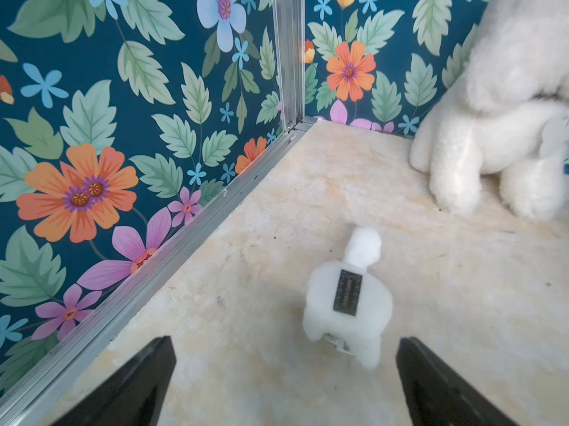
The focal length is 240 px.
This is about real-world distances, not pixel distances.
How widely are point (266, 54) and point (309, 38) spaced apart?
0.258 ft

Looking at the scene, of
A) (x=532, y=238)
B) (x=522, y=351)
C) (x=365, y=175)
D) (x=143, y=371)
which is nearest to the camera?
(x=143, y=371)

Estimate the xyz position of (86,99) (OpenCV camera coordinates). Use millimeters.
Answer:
(-189, -102, 232)

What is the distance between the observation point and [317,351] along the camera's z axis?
0.637 feet

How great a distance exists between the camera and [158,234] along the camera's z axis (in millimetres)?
335

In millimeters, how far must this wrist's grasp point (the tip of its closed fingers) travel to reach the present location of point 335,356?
118

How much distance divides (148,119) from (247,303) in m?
0.229

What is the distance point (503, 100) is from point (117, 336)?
391mm

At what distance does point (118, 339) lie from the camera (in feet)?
0.739

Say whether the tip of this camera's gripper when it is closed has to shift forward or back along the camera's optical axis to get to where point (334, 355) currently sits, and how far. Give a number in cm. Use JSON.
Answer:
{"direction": "forward", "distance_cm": 9.6}

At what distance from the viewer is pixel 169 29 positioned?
272 millimetres

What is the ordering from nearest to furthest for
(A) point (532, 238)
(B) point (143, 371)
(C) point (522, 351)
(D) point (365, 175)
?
1. (B) point (143, 371)
2. (C) point (522, 351)
3. (A) point (532, 238)
4. (D) point (365, 175)

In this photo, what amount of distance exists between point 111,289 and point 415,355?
1.128 feet

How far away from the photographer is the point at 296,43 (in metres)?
0.403

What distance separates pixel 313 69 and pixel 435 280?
377mm

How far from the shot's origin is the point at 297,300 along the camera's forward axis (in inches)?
8.79

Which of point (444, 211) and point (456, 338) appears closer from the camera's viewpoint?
point (456, 338)

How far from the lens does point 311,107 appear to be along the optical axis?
1.563ft

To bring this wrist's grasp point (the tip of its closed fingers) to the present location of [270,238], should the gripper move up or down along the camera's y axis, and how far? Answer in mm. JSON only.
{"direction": "up", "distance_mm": 22}

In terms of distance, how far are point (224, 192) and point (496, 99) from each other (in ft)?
1.120

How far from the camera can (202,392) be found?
185 mm

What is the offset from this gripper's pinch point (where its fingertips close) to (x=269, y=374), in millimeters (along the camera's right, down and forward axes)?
(-14, 68, 92)

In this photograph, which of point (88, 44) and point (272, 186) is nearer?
point (88, 44)

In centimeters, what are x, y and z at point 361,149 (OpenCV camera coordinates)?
(13.0, -10.1, 40.0)

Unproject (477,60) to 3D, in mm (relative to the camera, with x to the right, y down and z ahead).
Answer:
(154, -114, 187)

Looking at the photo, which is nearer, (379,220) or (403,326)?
(403,326)

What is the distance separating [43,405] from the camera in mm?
198
